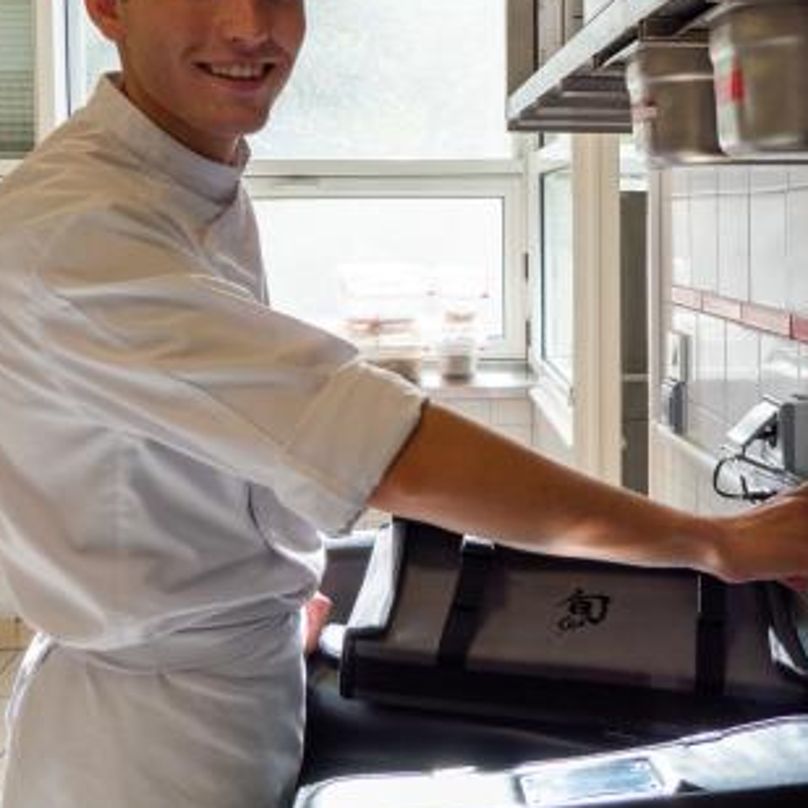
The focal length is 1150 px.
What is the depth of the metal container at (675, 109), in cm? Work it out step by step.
Opposite edges: (675, 39), (675, 163)
True size ≈ 11.7 cm
Size in the image = 163 − 39 = 124 px
Depth = focal length × true size ÷ size in the image = 1150 × 11.7 ÷ 124 = 108.5 cm
